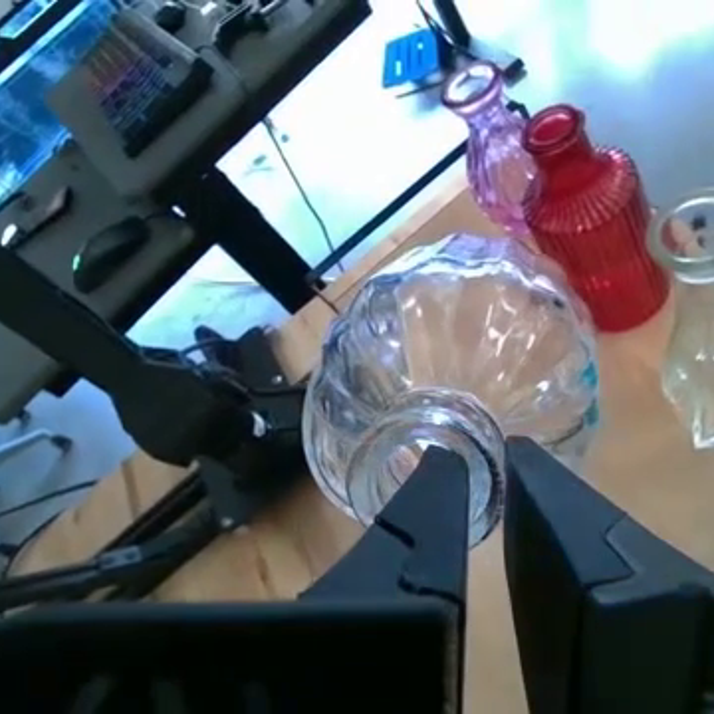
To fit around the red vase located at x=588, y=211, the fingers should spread 5.3 cm.
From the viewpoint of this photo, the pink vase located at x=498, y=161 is 38.6 cm away.
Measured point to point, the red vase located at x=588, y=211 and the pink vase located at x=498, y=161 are 10.5 cm apart.
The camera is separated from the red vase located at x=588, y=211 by 29.9 cm.
